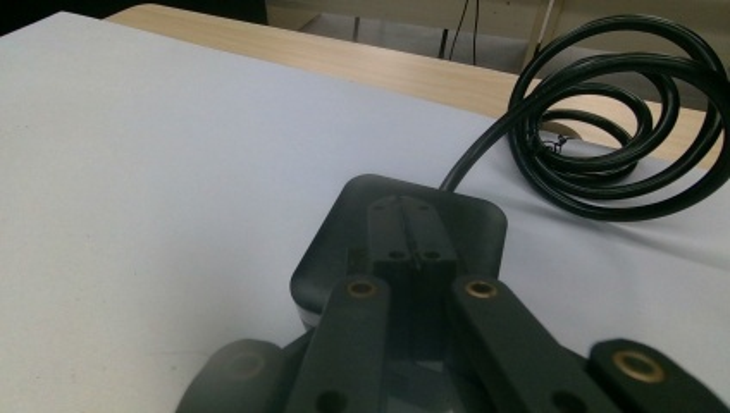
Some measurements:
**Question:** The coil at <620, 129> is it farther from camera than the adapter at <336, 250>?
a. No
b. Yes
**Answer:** b

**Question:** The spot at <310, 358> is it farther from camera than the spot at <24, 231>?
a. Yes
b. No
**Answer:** b

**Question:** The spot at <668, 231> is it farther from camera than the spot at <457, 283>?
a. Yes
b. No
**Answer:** a

